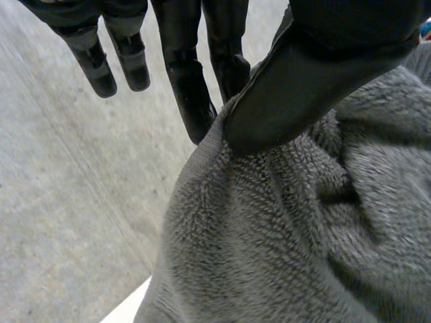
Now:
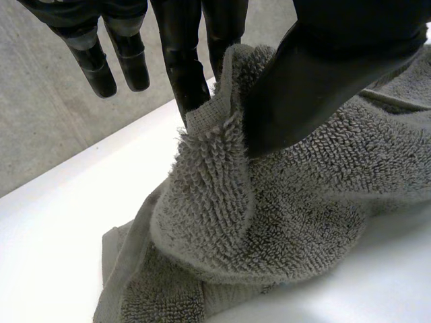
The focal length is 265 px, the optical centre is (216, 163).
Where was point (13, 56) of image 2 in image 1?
[84, 187]
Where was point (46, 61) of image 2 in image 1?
[113, 186]
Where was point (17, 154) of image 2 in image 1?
[83, 294]
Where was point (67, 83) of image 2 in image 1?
[133, 204]
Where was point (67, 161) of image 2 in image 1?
[135, 292]
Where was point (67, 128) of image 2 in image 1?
[134, 253]
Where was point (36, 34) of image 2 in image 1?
[104, 162]
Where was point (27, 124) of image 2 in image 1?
[94, 256]
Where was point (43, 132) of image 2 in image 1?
[110, 263]
